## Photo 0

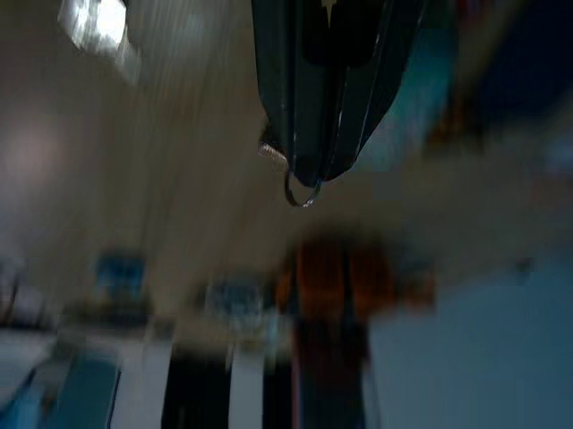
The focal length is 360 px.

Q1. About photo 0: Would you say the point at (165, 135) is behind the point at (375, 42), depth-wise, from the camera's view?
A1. Yes

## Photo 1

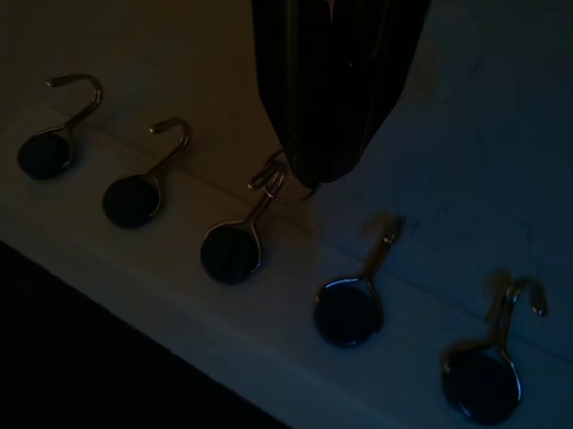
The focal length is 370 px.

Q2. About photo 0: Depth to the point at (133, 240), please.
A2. 44.6 centimeters

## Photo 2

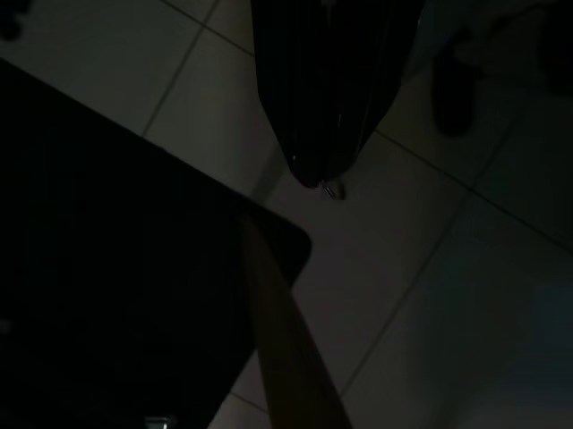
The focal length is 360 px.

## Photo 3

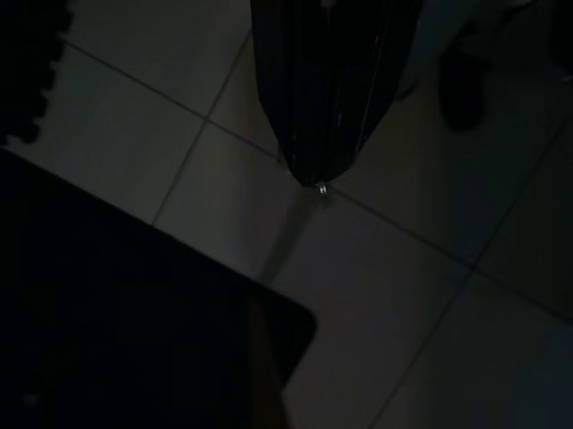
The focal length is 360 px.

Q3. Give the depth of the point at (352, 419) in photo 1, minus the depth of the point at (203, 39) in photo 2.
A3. -56.6 centimeters

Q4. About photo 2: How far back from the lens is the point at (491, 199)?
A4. 71.5 centimeters

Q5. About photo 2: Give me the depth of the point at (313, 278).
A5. 71.3 centimeters

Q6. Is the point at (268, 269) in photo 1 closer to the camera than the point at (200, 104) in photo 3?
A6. Yes

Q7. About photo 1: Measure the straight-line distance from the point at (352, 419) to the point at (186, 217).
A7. 9.4 centimeters

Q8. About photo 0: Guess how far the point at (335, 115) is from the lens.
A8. 7.8 centimeters

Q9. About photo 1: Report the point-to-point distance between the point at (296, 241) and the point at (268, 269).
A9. 1.5 centimeters

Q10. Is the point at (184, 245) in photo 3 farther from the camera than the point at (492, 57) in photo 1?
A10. Yes

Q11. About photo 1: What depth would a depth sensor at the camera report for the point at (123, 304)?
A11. 14.0 centimeters

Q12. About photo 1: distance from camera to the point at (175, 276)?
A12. 14.0 centimeters

